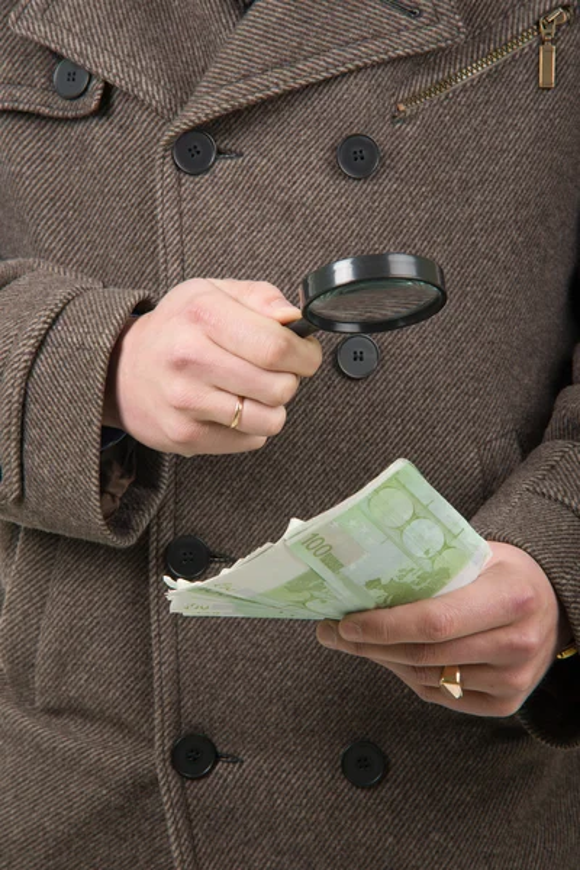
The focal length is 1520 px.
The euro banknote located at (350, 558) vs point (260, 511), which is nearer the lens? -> the euro banknote located at (350, 558)
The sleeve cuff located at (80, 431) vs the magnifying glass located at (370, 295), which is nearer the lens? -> the magnifying glass
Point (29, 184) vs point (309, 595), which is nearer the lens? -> point (309, 595)
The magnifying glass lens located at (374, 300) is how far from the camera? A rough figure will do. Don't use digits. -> seven hundred twenty-six millimetres
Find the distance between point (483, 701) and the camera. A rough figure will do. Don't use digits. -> eight hundred twenty-three millimetres
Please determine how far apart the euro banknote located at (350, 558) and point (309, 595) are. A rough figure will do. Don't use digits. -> thirty-seven millimetres
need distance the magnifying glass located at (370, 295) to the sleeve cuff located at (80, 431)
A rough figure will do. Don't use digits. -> one hundred ninety-seven millimetres
